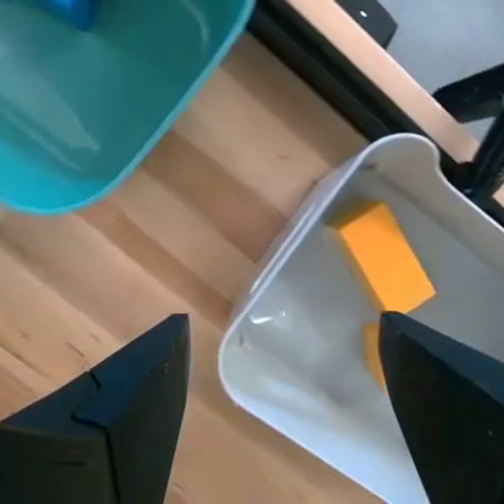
Operator: If the goal is to get the teal bin @ (39,102) farther from the photo's vertical midline, should I tap its right or left side?
Robot: right
Operator: If the photo were flipped horizontally, which side would the teal bin @ (39,102) be on, right or left?
Robot: right
